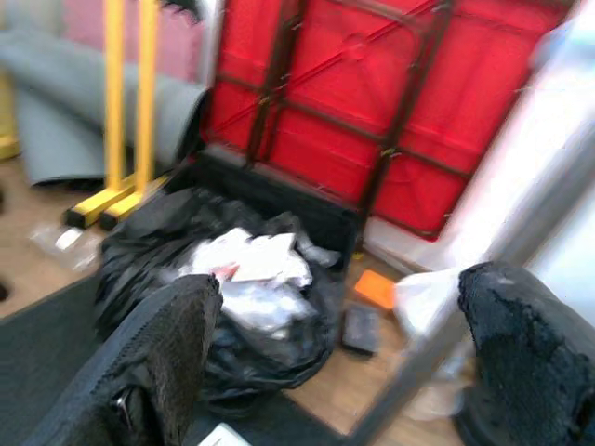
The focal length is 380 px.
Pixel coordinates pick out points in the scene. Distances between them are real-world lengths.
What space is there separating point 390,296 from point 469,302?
1.059 meters

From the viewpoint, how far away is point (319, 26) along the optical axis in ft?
3.297

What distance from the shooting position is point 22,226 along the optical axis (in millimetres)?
1009

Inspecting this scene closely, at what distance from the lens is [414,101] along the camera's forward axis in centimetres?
96.6

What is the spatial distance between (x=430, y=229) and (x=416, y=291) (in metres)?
0.192

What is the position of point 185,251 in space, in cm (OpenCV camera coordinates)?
(-24.4, 6.9, 81.8)

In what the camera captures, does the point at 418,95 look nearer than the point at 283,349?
No

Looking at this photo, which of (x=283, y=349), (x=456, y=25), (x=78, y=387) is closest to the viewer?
(x=78, y=387)

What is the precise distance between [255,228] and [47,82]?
2.373ft

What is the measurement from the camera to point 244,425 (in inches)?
28.98

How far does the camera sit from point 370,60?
3.249ft

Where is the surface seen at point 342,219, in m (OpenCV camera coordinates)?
(0.106, 0.001, 0.911)

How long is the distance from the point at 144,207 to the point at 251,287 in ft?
0.951

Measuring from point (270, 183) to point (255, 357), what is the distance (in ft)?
1.388

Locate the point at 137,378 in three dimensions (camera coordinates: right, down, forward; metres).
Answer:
(-0.027, 0.027, 0.064)

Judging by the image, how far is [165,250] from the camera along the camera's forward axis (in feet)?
2.576

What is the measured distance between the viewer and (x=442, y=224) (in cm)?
109.2

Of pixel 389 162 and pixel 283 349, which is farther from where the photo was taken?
pixel 389 162

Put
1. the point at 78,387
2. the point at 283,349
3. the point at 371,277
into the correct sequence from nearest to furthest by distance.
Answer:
the point at 78,387, the point at 283,349, the point at 371,277

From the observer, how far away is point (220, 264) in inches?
32.62

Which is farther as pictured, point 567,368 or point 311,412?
point 311,412

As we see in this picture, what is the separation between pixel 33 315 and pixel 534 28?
126.9cm

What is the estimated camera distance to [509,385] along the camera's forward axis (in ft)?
0.258
